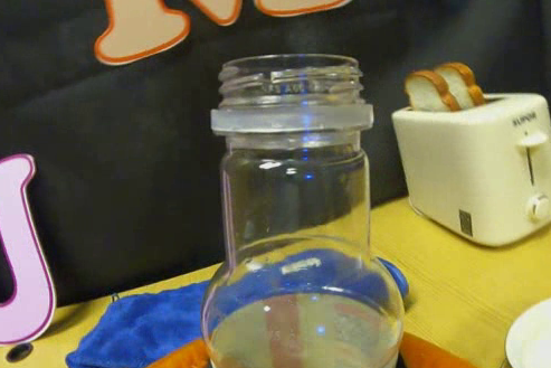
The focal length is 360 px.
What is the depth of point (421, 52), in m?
0.507
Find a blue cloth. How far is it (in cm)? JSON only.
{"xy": [145, 324], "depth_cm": 29.8}
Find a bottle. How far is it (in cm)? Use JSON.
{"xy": [300, 296], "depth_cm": 7.9}
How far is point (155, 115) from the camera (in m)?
0.417
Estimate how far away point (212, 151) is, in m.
0.454
